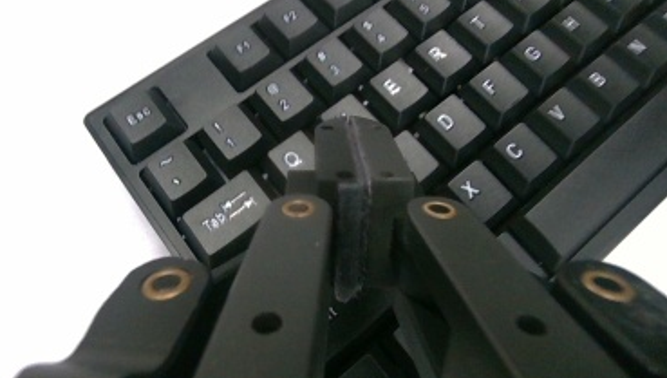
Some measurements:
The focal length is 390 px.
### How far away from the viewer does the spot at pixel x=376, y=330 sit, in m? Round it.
0.10 m

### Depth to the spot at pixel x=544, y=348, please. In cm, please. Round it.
5 cm

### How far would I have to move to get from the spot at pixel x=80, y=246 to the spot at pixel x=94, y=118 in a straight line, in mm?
40 mm

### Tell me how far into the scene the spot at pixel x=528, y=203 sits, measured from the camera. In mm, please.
112 mm

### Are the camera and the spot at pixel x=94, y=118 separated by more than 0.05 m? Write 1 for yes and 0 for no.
1

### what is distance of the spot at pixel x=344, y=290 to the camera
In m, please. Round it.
0.09 m

